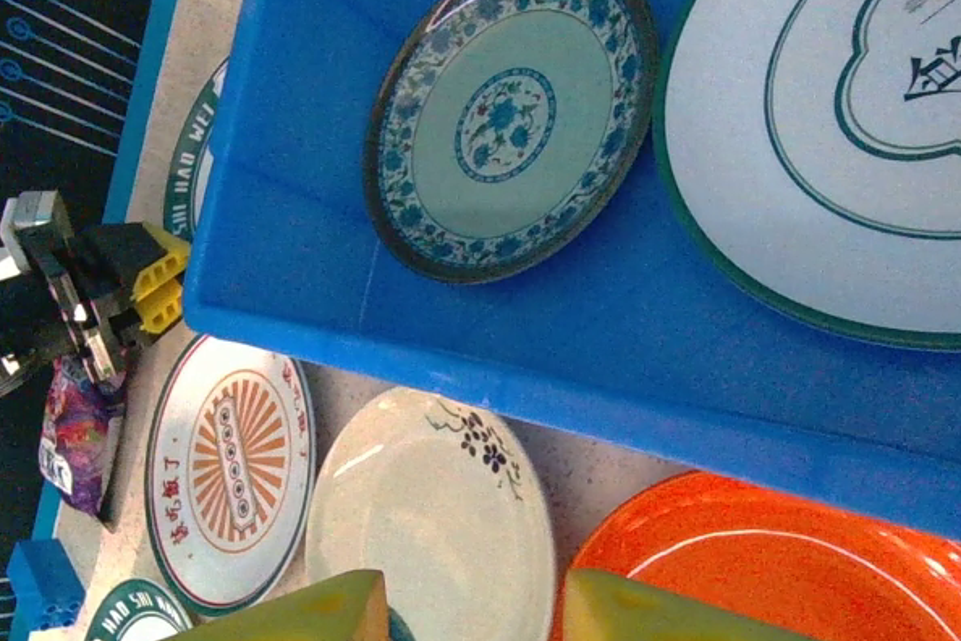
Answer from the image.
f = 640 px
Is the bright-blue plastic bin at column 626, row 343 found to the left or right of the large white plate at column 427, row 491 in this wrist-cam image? Right
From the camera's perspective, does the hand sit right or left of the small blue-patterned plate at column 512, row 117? Left
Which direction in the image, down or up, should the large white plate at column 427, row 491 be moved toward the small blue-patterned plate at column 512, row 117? Up
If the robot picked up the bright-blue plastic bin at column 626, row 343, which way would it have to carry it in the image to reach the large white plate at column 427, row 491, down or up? Down
